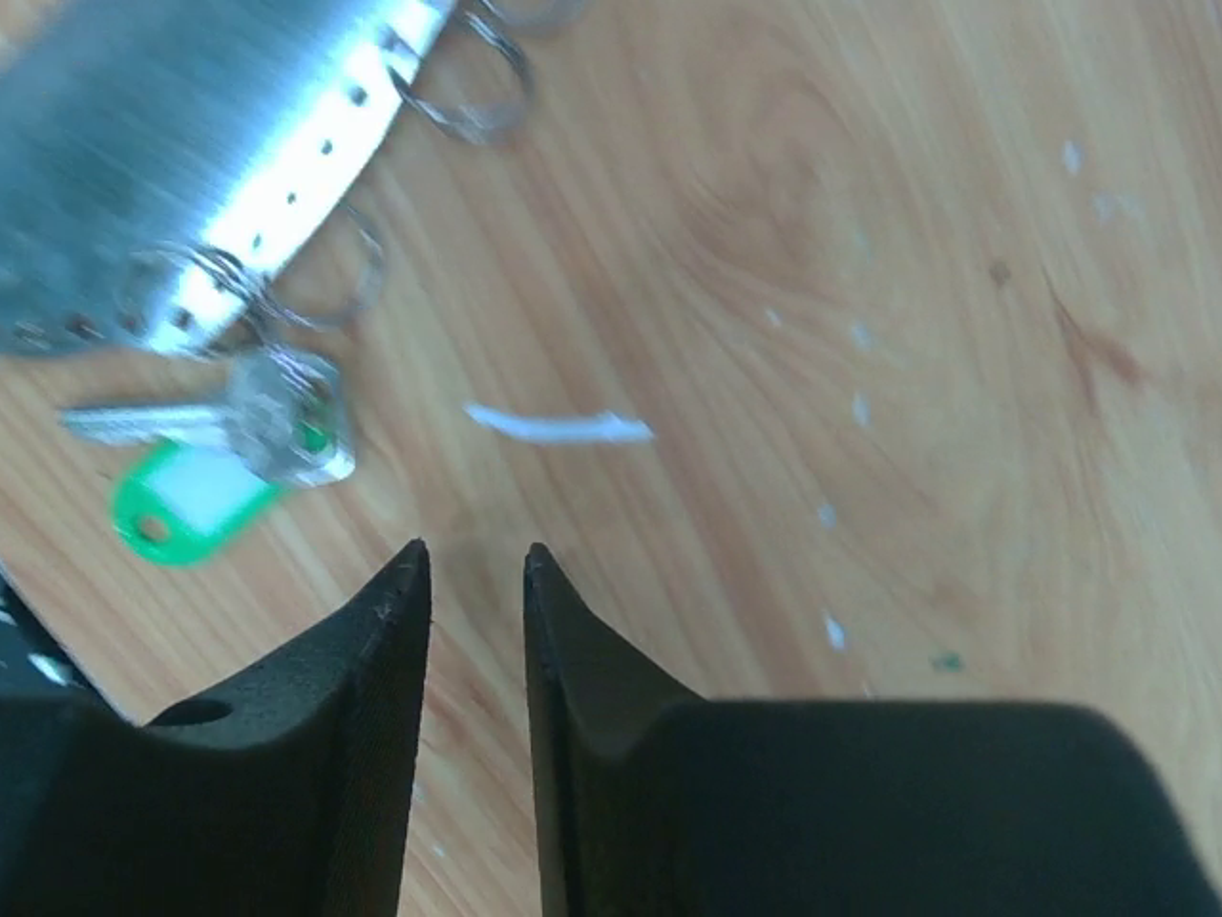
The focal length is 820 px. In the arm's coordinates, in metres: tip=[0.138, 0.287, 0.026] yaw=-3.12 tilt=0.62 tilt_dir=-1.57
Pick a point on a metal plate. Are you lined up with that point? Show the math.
Metal plate: pixel (180, 125)
Spot straight below the gripper: (476, 540)
Error right in the picture ≈ -0.049 m
Error up in the picture ≈ 0.075 m
Picture right, in the arm's axes = (cos(yaw), sin(yaw)) = (cos(-3.12), sin(-3.12)) = (-1.000, -0.022)
Picture up, in the arm's axes = (-sin(yaw), cos(yaw)) = (0.022, -1.000)
Move = error right × picture right + error up × picture up = -0.049 × (-1.000, -0.022) + 0.075 × (0.022, -1.000) = (0.051, -0.074) m
Goal = tip + move = (0.138, 0.287) + (0.051, -0.074) = (0.189, 0.213) m
Distance to move = √(0.051² + (-0.074)²) = 0.090 m
Lined up (within 0.02 m)? 0.090 ≥ 0.02, so no
